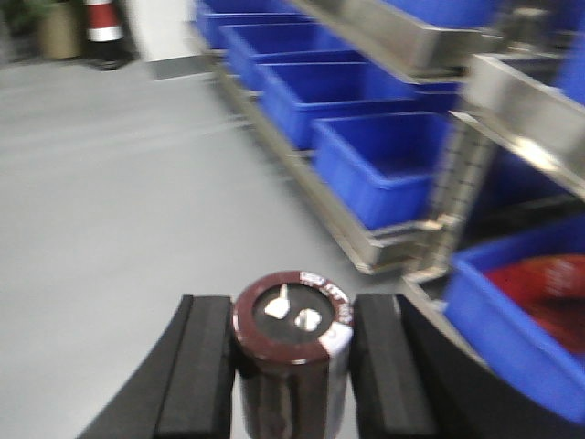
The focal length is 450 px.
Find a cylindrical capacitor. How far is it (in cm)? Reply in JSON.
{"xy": [293, 315], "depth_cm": 11.8}
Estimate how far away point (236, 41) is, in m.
1.865
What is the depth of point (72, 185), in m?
1.839
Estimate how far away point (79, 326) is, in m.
1.348
